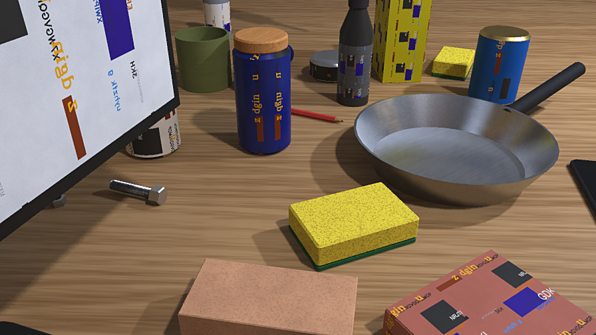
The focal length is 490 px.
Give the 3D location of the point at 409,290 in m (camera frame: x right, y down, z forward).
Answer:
(0.099, 0.109, 0.430)

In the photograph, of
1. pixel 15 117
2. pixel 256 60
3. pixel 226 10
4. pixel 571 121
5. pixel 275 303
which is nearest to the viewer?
pixel 15 117

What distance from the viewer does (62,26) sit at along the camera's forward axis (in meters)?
0.305

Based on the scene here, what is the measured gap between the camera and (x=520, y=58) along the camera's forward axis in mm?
728

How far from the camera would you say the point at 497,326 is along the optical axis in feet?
1.177

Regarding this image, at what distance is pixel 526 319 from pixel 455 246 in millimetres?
122

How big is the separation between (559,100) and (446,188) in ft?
1.340

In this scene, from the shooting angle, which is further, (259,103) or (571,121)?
(571,121)

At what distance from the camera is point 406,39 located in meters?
0.814

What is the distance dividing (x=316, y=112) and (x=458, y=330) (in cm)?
45.0

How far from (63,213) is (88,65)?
25.4 cm

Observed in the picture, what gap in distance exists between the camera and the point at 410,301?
14.95 inches

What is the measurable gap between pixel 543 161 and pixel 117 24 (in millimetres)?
479

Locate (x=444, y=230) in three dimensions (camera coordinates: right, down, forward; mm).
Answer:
(151, 66, 502)

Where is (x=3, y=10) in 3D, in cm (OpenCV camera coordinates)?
(-16.0, -8.5, 26.4)

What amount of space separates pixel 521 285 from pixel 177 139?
1.432ft

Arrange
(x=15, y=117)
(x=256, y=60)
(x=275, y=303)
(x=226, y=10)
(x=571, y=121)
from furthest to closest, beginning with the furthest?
(x=226, y=10)
(x=571, y=121)
(x=256, y=60)
(x=275, y=303)
(x=15, y=117)

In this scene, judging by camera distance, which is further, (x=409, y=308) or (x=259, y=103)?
(x=259, y=103)

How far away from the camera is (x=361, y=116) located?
638 mm

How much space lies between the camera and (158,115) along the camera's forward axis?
42.5cm

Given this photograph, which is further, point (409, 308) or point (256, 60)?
point (256, 60)

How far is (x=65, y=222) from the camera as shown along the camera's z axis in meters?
0.513

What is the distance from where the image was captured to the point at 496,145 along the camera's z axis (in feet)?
2.132
